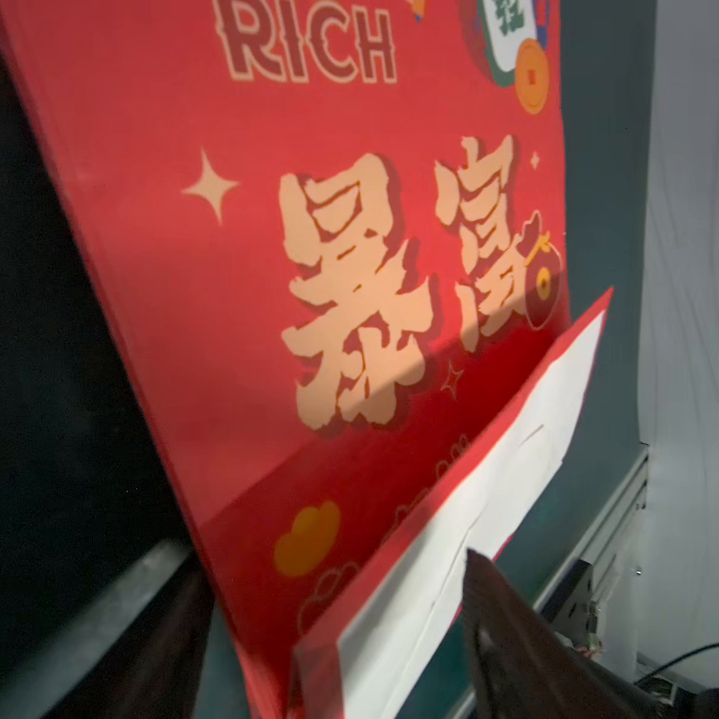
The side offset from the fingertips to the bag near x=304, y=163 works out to 0.3 inches left.
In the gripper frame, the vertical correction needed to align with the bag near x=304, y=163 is 3.2 inches up.
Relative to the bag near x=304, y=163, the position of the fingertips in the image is lower.
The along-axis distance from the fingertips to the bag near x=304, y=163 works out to 1.8 inches.
